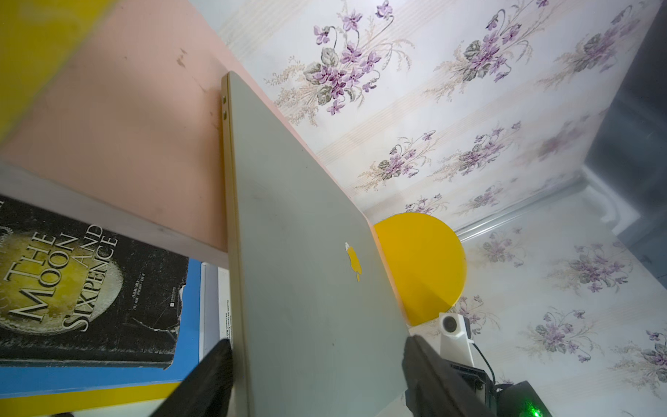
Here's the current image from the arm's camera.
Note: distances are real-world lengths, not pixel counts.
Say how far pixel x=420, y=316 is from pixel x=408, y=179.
27.0cm

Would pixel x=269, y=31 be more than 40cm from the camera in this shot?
nope

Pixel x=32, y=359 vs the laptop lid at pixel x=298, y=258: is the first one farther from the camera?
yep

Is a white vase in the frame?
nope

